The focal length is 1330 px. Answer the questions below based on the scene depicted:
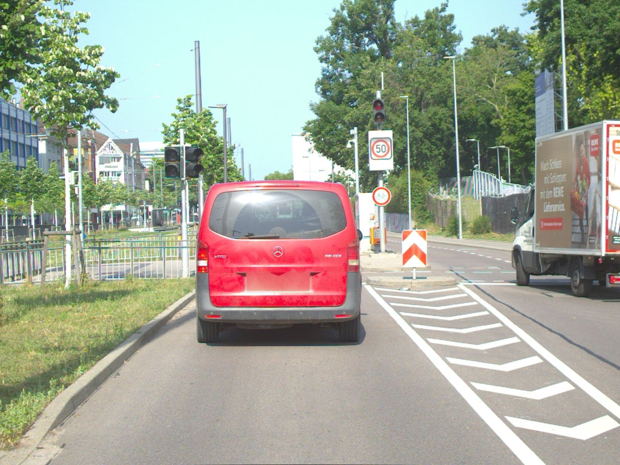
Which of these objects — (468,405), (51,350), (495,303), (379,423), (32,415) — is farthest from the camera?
(495,303)

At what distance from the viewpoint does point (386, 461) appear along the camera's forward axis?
8.02m

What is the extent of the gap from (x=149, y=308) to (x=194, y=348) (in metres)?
4.24

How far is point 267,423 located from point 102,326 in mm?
7224

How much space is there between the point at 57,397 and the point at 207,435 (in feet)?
4.87

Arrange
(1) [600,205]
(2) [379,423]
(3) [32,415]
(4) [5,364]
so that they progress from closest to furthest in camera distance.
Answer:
(3) [32,415]
(2) [379,423]
(4) [5,364]
(1) [600,205]

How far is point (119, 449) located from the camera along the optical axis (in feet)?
28.1

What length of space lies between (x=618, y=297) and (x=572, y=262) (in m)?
2.52

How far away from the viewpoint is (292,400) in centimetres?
1070

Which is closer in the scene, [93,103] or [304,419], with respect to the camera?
[304,419]

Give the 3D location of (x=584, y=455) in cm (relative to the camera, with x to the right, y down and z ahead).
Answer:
(170, 136, 822)

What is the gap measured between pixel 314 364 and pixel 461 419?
367 centimetres

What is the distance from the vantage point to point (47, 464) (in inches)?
320

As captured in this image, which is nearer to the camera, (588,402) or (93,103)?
(588,402)

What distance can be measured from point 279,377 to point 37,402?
2944 millimetres

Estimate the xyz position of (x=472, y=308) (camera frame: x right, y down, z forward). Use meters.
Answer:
(2.48, 1.15, 20.30)

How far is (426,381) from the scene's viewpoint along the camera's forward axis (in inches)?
472

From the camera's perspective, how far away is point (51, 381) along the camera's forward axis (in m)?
10.9

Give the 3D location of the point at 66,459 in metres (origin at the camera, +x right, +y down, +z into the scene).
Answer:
(-1.51, 1.40, 8.24)

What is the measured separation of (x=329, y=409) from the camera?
33.7ft

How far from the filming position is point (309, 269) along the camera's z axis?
557 inches

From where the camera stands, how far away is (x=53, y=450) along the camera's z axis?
28.0ft
